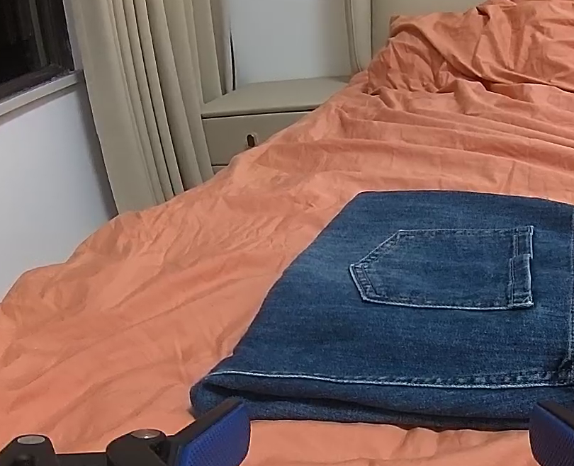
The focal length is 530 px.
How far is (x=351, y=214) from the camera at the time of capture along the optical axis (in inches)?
19.55

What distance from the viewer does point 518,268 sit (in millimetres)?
348

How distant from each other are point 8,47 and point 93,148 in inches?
19.11

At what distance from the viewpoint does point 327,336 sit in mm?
348

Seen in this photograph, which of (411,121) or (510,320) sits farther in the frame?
(411,121)

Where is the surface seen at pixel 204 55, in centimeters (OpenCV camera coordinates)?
(-28.3, -57.2, 163.1)

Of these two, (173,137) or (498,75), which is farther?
(173,137)

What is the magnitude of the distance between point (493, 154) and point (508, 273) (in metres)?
0.317

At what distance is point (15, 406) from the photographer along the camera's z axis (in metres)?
0.351

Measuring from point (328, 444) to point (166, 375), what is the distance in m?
0.141

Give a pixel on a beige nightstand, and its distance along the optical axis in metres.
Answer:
[272, 112], 1.463 metres

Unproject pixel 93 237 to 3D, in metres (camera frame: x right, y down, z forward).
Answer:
(-0.222, 0.002, 0.574)

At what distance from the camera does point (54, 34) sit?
136.0 cm

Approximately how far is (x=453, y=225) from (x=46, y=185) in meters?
1.160

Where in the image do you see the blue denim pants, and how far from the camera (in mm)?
[456,311], 326 mm

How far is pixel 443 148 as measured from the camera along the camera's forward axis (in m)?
0.635

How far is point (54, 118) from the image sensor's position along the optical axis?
50.56 inches

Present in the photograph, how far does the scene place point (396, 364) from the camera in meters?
0.313
